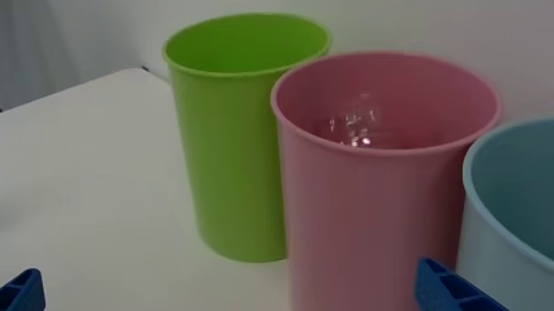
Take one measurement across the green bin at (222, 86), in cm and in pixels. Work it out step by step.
Actual size: about 25.7 cm
Edges: (205, 242), (253, 13)
Size in pixels = sqrt((253 - 205)^2 + (242 - 13)^2) = 234 px
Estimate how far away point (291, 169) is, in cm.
39.0
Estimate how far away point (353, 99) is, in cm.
47.3
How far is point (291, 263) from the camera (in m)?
0.457
